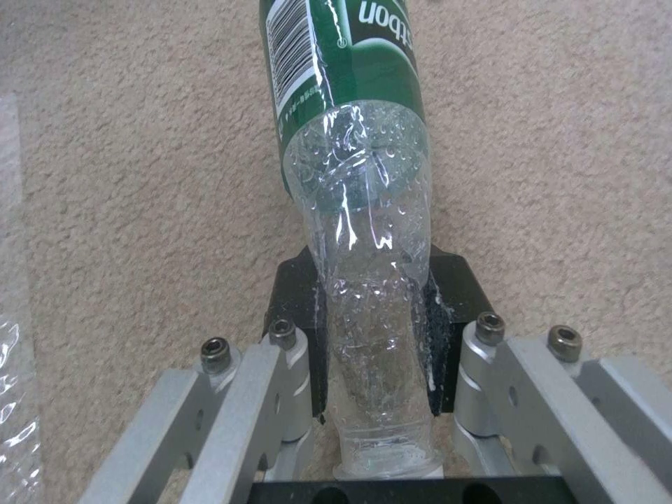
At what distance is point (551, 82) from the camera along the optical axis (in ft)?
0.615

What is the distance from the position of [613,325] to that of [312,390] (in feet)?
0.423

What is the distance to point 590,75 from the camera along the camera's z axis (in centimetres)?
18.9

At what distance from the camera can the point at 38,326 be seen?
14.2cm

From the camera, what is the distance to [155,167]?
17.1 centimetres

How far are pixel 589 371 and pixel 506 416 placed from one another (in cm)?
2.0

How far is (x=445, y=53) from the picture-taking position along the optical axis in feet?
0.646

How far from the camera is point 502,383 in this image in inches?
3.11

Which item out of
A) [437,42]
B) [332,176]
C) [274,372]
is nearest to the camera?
[274,372]

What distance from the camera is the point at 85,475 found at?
122mm

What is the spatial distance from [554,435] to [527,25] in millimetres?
206

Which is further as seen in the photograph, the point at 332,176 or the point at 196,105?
the point at 196,105

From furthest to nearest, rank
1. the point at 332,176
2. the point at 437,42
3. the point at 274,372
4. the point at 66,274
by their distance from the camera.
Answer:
the point at 437,42 → the point at 66,274 → the point at 332,176 → the point at 274,372

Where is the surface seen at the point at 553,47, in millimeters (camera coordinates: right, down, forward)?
(127, -90, 197)

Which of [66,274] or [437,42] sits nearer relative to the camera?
[66,274]

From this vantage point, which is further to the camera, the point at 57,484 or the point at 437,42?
the point at 437,42

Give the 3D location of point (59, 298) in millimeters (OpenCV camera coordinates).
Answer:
(-119, 15, 146)

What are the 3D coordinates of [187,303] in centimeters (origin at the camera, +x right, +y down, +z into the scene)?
(-6.4, 1.6, 14.5)

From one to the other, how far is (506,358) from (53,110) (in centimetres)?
23.4

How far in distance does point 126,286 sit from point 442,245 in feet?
0.461

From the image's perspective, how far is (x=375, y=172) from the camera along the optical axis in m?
0.098

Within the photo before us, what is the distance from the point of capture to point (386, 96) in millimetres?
101

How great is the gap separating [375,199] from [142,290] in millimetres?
110
